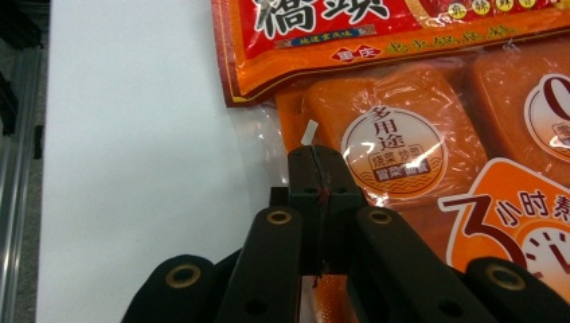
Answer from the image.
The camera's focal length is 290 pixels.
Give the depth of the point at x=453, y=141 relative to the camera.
About 3.9 inches from the camera.

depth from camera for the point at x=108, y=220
Around 4.7 inches.

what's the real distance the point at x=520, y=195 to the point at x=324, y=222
Somewhere around 2.6 inches.

